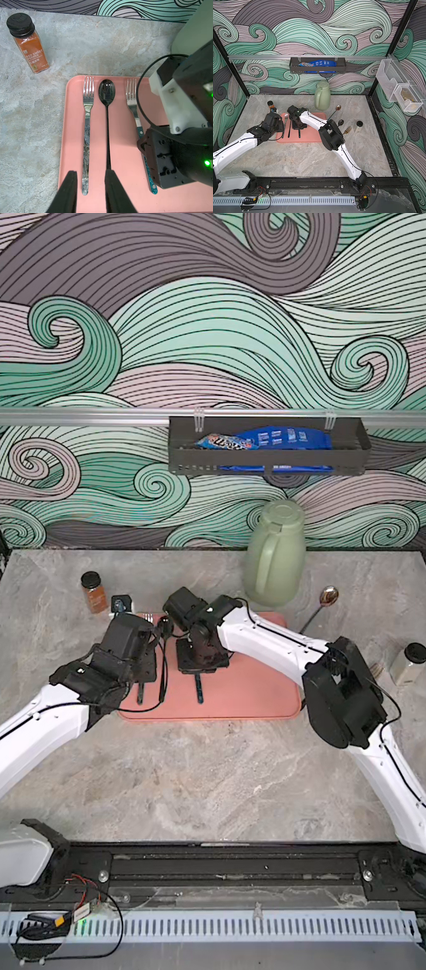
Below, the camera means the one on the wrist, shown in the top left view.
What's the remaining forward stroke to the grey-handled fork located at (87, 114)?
Still 0.163 m.
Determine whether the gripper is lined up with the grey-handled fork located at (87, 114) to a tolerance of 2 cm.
no
